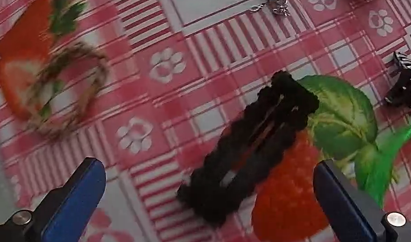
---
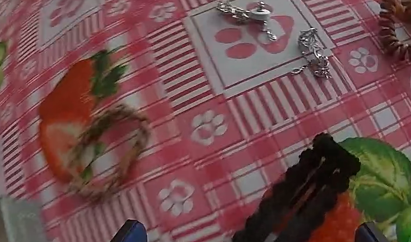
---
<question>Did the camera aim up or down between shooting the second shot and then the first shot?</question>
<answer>down</answer>
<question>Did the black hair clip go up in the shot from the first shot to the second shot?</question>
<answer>no</answer>
